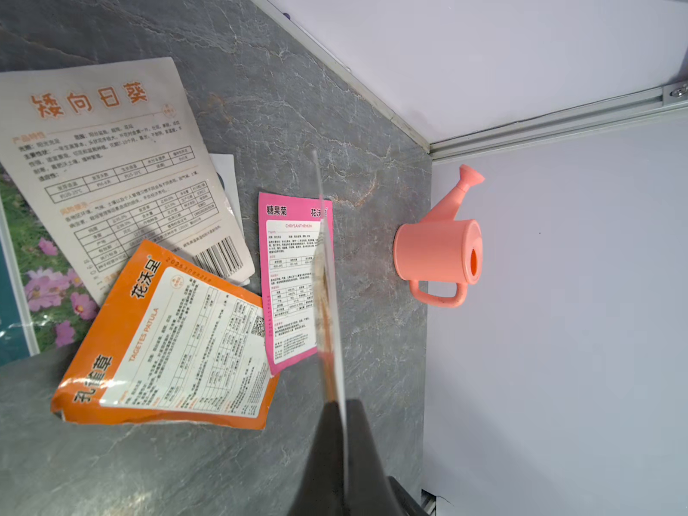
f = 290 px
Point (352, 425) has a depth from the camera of 8.0 cm.
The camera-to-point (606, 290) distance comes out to 49.8 cm.
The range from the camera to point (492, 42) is 36.3 cm.
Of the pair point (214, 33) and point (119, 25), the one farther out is point (214, 33).
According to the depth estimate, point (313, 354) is 34.7 cm from the camera.
